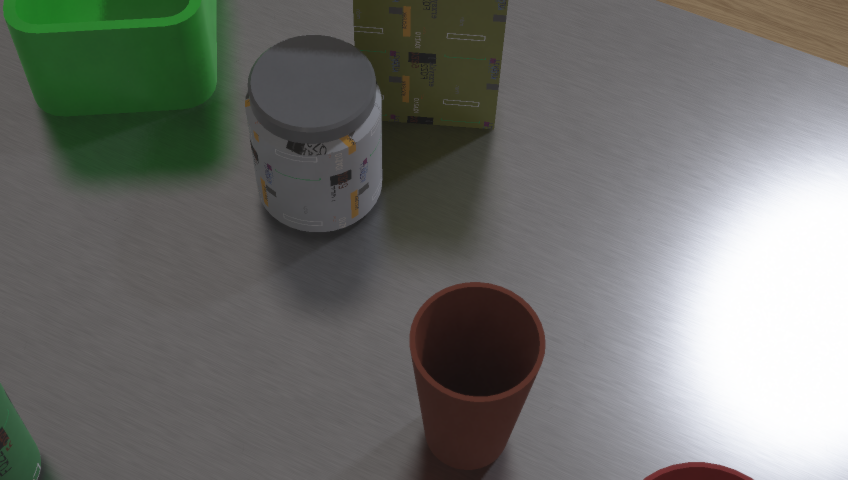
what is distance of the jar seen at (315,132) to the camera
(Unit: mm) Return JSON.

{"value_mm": 731}

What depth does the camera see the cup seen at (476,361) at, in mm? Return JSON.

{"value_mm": 723}

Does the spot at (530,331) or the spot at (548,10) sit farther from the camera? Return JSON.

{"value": "spot at (548,10)"}

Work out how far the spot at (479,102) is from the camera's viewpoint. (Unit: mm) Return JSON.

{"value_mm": 847}

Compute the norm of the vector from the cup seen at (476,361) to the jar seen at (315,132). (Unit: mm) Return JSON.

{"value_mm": 165}

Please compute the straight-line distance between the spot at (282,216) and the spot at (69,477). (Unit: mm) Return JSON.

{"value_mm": 211}

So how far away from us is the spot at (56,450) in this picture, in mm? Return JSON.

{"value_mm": 731}

